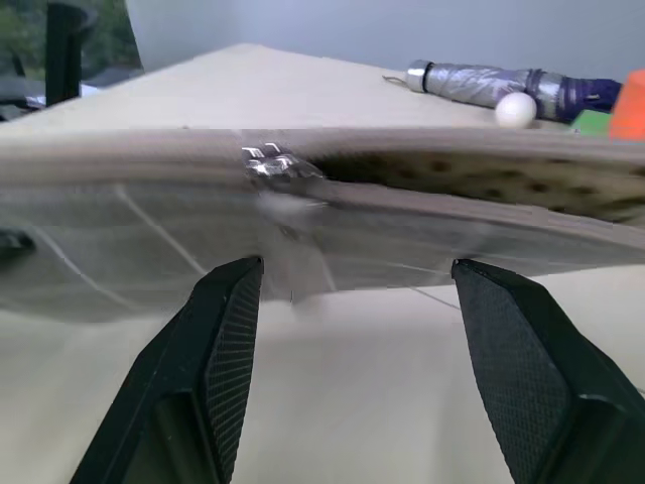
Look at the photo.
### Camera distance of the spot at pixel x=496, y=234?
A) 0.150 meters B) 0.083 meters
B

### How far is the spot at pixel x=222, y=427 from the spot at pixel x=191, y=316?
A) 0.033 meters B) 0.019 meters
B

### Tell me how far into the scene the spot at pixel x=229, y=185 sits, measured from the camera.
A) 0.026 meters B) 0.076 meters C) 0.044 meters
B

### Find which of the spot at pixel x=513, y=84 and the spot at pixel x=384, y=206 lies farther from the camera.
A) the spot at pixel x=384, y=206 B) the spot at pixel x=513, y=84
B

